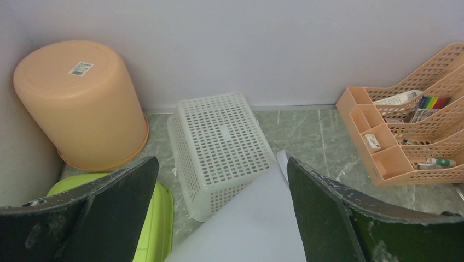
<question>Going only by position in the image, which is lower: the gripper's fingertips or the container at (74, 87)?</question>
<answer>The gripper's fingertips.</answer>
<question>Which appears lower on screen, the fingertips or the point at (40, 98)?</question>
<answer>The fingertips.</answer>
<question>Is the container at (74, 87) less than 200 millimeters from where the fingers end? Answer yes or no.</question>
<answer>No.</answer>
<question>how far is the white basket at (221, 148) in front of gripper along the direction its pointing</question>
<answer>25 centimeters.</answer>
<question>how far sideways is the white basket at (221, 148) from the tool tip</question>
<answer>Left: 2 centimeters.</answer>
